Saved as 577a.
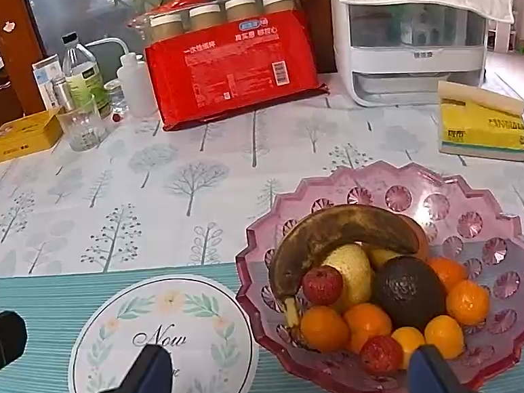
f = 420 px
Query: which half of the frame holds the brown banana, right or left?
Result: right
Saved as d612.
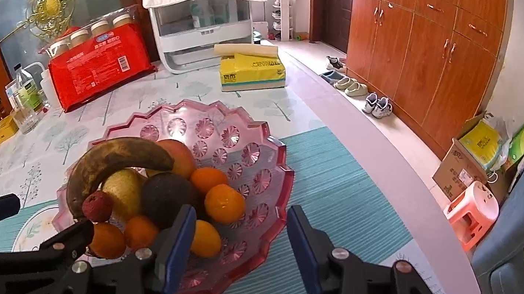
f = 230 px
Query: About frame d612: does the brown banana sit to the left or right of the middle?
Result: left
